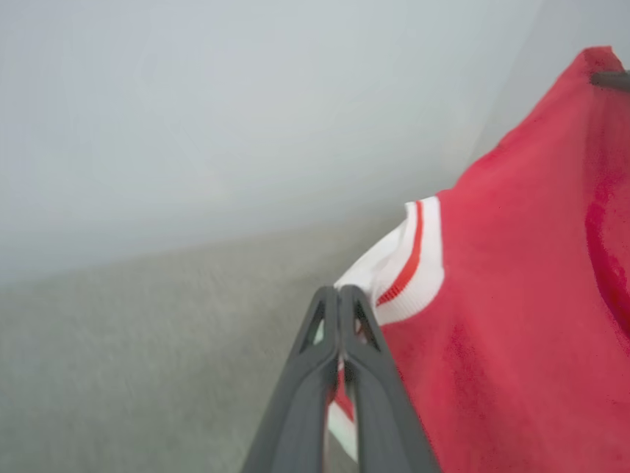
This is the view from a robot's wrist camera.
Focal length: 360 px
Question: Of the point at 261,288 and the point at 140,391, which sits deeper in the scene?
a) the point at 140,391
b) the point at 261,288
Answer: b) the point at 261,288

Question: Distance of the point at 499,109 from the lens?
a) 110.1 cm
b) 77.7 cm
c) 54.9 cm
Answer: c) 54.9 cm

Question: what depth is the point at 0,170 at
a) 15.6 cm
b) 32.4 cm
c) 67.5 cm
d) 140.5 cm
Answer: b) 32.4 cm

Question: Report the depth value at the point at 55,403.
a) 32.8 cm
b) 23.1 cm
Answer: b) 23.1 cm

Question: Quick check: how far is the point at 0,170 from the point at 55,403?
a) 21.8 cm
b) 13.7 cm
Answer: a) 21.8 cm

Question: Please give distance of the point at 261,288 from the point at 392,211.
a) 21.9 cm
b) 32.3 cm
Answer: b) 32.3 cm

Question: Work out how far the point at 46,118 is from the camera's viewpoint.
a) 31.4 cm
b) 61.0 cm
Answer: a) 31.4 cm

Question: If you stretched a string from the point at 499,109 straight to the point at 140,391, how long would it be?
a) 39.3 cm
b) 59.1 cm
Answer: b) 59.1 cm

